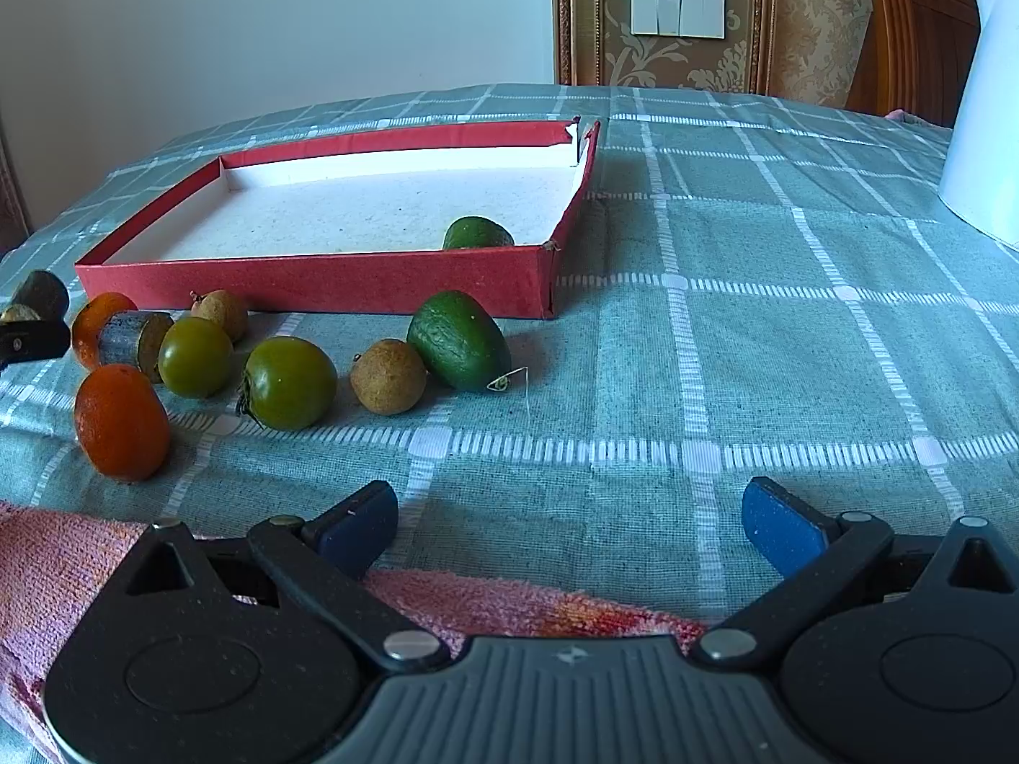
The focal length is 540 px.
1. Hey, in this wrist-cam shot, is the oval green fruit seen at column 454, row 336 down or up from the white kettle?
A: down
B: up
A: down
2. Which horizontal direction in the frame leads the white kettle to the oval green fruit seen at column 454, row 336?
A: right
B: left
B: left
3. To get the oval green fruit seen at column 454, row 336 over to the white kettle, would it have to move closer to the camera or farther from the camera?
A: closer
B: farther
B: farther
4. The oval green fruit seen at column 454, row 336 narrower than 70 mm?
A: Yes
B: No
A: Yes
